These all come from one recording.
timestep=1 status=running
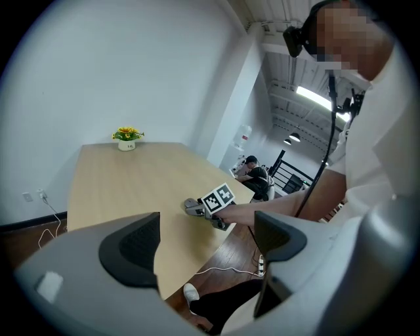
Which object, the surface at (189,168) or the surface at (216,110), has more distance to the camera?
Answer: The surface at (216,110).
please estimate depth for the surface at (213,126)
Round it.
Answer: 125 centimetres.
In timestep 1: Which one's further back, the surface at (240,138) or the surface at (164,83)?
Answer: The surface at (240,138).
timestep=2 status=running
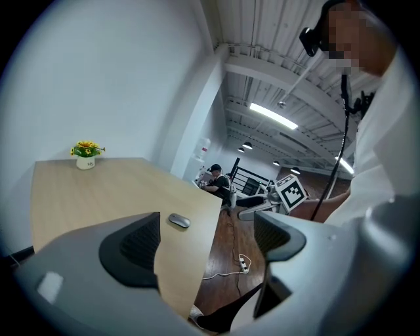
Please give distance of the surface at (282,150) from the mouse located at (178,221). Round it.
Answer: 480 centimetres.
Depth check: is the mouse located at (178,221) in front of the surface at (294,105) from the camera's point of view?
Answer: Yes.
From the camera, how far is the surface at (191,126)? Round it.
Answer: 132 centimetres.
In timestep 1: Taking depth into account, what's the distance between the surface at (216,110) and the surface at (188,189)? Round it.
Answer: 110 centimetres.
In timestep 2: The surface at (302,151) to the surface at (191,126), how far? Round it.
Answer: 457 centimetres.
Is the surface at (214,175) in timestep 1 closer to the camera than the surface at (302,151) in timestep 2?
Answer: Yes.
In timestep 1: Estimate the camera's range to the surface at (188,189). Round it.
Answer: 52 centimetres.
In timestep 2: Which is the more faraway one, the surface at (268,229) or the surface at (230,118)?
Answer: The surface at (230,118).
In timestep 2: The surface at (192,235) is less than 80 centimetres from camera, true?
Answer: Yes.
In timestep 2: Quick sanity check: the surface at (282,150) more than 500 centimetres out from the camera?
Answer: No.
